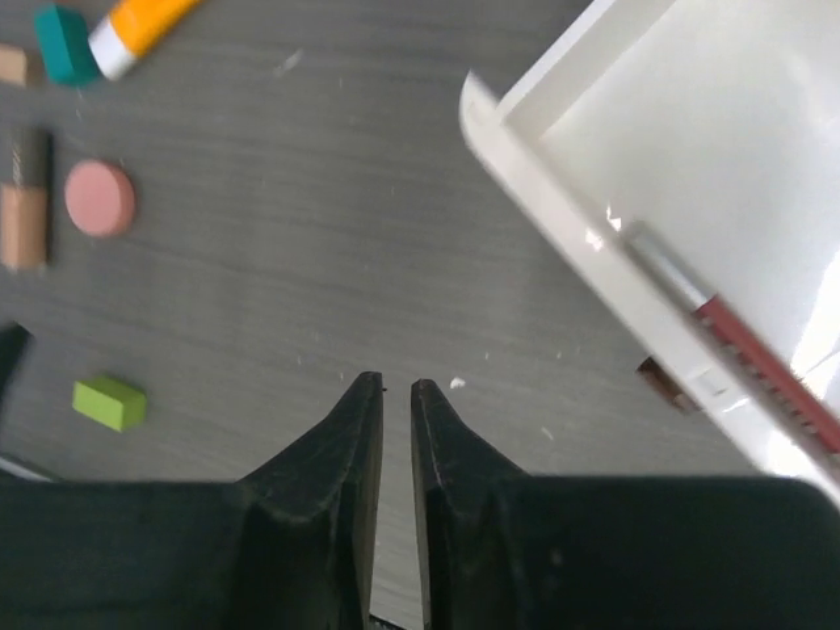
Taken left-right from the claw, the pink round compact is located 0.228 metres to the left.
